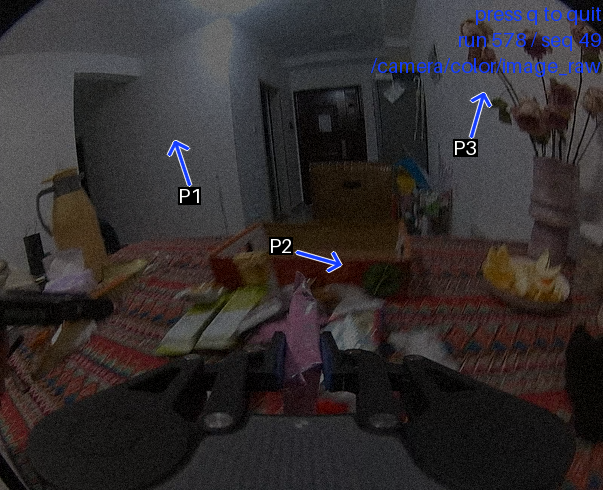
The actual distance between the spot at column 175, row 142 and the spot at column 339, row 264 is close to 124.1 in.
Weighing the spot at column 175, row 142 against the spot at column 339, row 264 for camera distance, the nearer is the spot at column 339, row 264.
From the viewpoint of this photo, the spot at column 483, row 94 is 35.6 in away.
